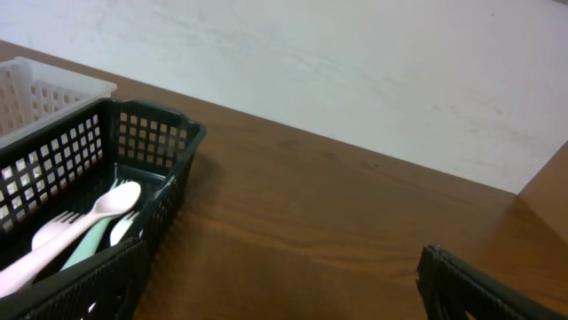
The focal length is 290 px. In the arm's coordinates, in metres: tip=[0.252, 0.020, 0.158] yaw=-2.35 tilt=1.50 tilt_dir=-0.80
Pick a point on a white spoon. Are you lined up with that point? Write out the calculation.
White spoon: pixel (115, 203)
Going straight down, the gripper lands: below the picture
Offset right in the picture ≈ -0.142 m
Offset up in the picture ≈ 0.164 m
Picture right, in the arm's axes = (cos(yaw), sin(yaw)) = (cos(-2.35), sin(-2.35)) = (-0.703, -0.711)
Picture up, in the arm's axes = (-sin(yaw), cos(yaw)) = (0.711, -0.703)
Move = offset right * picture right + offset up * picture up = -0.142 * (-0.703, -0.711) + 0.164 * (0.711, -0.703) = (0.216, -0.014) m
Target = tip + move = (0.252, 0.020) + (0.216, -0.014) = (0.468, 0.006) m
Length of the move = sqrt(0.216^2 + (-0.014)^2) = 0.216 m
Lined up (within 0.02 m)? 0.216 >= 0.02, so no
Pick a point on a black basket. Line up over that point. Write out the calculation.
Black basket: pixel (129, 140)
Going straight down, the gripper lands: below the picture
Offset right in the picture ≈ -0.165 m
Offset up in the picture ≈ 0.246 m
Picture right, in the arm's axes = (cos(yaw), sin(yaw)) = (cos(-2.35), sin(-2.35)) = (-0.703, -0.711)
Picture up, in the arm's axes = (-sin(yaw), cos(yaw)) = (0.711, -0.703)
Move = offset right * picture right + offset up * picture up = -0.165 * (-0.703, -0.711) + 0.246 * (0.711, -0.703) = (0.291, -0.056) m
Target = tip + move = (0.252, 0.020) + (0.291, -0.056) = (0.543, -0.036) m
Length of the move = sqrt(0.291^2 + (-0.056)^2) = 0.296 m
Lined up before moving (within 0.02 m)? 0.296 >= 0.02, so no
